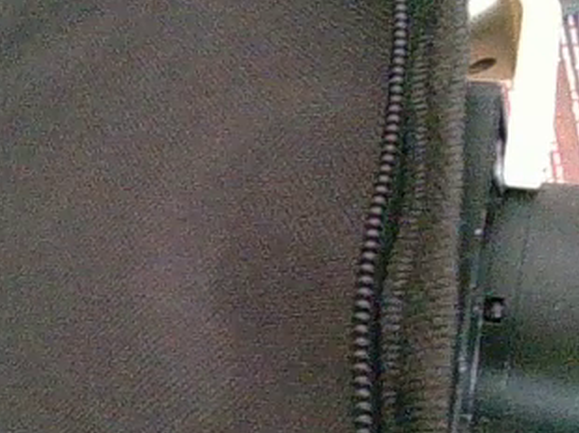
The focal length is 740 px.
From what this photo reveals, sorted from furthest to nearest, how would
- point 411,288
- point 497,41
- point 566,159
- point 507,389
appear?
1. point 566,159
2. point 497,41
3. point 507,389
4. point 411,288

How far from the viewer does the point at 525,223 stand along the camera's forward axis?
131 mm

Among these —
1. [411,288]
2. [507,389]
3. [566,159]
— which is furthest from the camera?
[566,159]

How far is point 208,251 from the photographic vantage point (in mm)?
127

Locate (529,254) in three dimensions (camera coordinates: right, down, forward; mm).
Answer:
(40, 7, 127)

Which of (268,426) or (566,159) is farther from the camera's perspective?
(566,159)

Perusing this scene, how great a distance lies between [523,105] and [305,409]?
0.230 ft

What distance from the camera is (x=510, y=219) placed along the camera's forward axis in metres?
0.132

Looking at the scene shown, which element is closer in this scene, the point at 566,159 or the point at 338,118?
the point at 338,118

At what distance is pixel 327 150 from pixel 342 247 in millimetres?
18

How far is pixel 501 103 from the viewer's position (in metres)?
0.118

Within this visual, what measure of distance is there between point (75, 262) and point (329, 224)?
0.184ft

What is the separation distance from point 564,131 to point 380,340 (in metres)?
0.291

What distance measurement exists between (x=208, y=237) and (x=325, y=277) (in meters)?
0.025

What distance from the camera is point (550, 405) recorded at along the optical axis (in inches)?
4.84

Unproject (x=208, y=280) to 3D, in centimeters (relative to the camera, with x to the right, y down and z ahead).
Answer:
(-1.4, 1.1, 12.4)

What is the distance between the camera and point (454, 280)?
0.101 m

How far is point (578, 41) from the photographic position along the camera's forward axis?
0.368 meters

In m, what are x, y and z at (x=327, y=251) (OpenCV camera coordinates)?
(0.006, 0.006, 0.116)

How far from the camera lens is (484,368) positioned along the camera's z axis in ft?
0.411

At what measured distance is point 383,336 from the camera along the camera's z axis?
0.104m

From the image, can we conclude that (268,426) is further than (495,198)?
No
